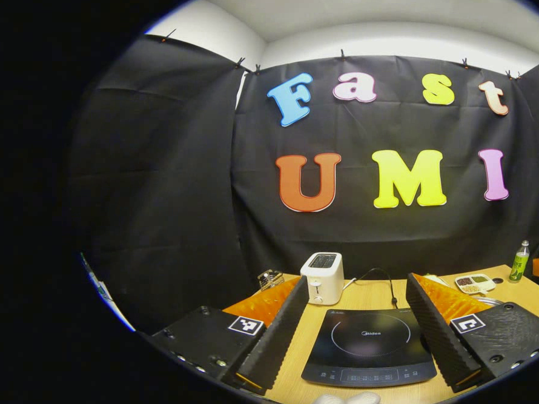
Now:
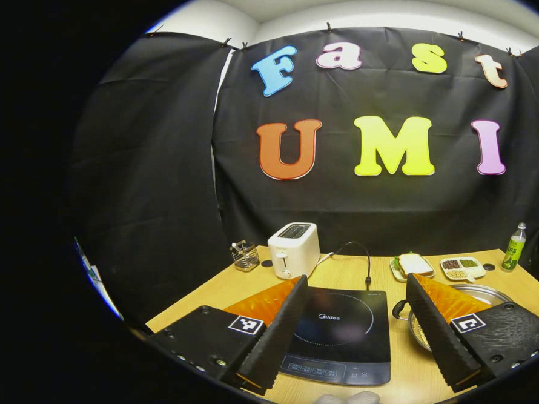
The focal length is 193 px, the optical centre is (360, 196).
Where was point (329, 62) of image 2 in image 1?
[346, 93]
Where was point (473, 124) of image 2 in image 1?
[480, 154]
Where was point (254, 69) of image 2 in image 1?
[270, 96]
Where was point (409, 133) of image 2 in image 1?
[422, 166]
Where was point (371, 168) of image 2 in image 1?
[389, 200]
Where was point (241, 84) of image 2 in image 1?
[256, 111]
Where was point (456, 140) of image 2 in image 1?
[465, 170]
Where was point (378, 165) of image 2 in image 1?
[396, 197]
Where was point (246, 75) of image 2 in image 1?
[262, 101]
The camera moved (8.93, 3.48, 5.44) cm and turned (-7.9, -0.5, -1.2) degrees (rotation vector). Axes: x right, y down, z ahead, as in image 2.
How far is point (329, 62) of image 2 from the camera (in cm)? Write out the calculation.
In image 1: (346, 93)
Lens distortion: too large to triangulate
Estimated depth ≈ 68.7 cm
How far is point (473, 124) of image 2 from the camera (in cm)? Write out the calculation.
In image 1: (480, 154)
Lens distortion: too large to triangulate
Estimated depth ≈ 70.9 cm
